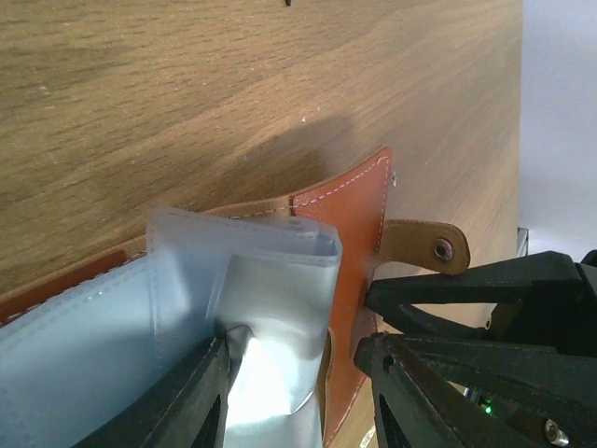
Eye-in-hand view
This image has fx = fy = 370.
1. How distant is the surface at <490, 330> from the surface at <127, 371>?
Roughly 15.1 centimeters in a straight line.
2. Give me the depth of the surface at <494, 88>.
Around 31.3 centimeters.
3. Calculate the distance from the surface at <156, 41> to the surface at <74, 364>.
I get 6.9 centimeters.
4. quick check: the surface at <127, 371> or the surface at <297, 371> closer to cam?
The surface at <127, 371> sits closer.
